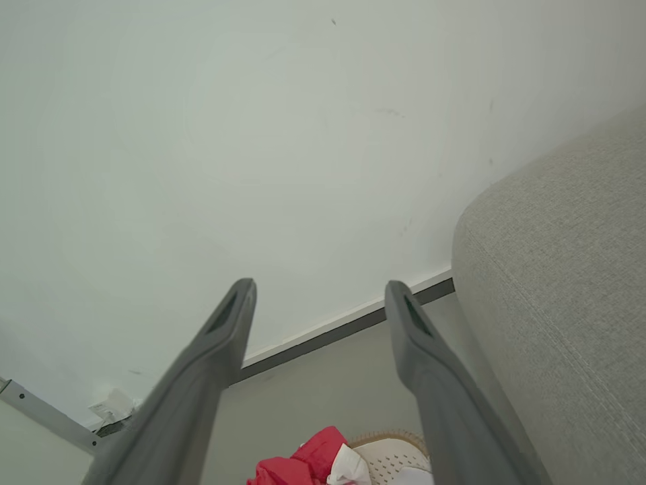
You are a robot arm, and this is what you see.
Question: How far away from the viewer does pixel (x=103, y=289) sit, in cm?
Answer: 76.9cm

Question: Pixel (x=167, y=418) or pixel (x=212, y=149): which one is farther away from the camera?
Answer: Pixel (x=212, y=149)

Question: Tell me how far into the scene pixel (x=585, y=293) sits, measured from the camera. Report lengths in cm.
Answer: 23.4cm

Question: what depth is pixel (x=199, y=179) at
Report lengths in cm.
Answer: 64.7cm

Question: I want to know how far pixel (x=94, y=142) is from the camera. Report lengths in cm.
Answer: 61.6cm

